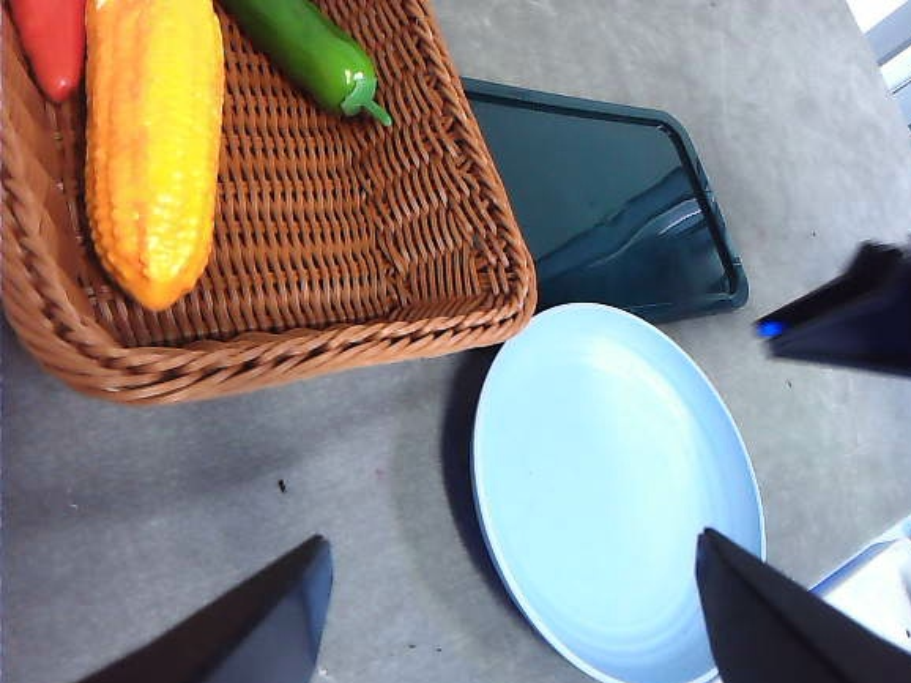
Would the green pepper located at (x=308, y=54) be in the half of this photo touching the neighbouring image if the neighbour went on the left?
yes

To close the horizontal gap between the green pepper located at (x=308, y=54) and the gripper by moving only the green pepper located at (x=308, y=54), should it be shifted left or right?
right

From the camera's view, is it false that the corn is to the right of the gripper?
yes

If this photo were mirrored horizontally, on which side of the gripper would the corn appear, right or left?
right

